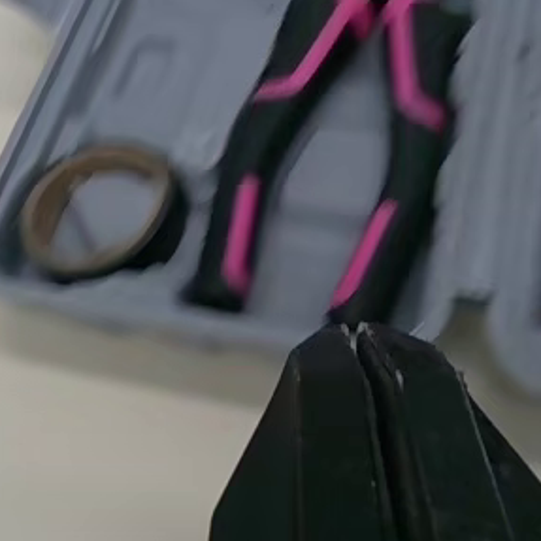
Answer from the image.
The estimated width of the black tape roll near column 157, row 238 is 43mm.
